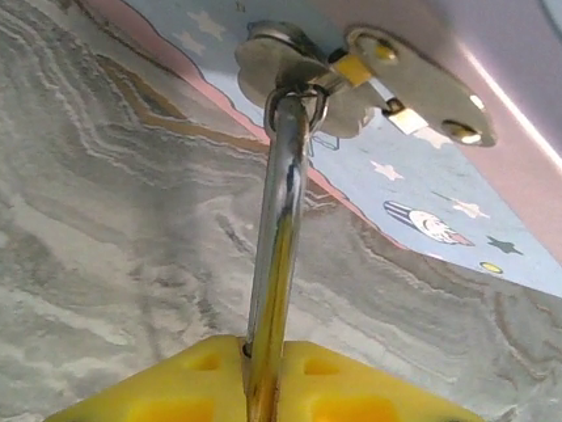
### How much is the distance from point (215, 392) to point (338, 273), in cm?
7.3 cm

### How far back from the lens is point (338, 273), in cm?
14.0 cm

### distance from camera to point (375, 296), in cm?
14.9 cm

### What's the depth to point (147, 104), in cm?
10.4 cm

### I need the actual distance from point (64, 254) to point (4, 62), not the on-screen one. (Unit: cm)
3.8 cm

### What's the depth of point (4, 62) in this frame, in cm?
8.8 cm

